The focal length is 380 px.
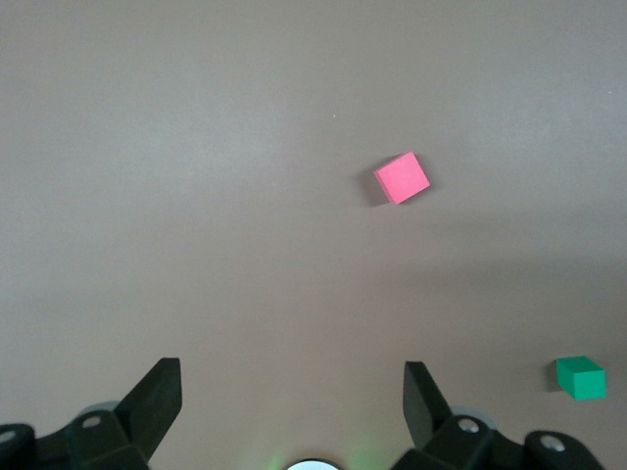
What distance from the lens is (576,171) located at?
2.012ft

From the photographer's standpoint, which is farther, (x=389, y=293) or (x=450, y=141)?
(x=389, y=293)

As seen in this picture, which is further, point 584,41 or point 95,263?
point 95,263

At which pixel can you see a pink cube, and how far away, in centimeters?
[402, 178], 57.2 centimeters

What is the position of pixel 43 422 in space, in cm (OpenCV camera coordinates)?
(-53.4, 35.9, 73.7)

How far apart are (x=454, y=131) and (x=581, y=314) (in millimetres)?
387

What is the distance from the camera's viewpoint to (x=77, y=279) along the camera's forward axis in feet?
2.251

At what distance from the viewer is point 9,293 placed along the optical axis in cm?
69.7

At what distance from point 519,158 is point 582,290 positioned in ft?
0.833

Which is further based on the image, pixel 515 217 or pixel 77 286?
pixel 77 286

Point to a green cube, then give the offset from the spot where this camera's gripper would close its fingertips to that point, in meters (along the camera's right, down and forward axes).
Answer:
(580, 378), offset (0.444, 0.167, 0.455)

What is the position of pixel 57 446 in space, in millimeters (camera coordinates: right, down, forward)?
(-70, 56, 102)

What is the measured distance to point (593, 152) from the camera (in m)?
0.607

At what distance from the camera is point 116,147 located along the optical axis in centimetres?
64.4

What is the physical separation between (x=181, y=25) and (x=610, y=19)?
66.5cm

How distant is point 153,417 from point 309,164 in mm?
541

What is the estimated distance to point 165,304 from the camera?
68.5cm

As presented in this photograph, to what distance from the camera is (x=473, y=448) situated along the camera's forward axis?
0.095m

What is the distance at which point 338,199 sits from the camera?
2.097 feet
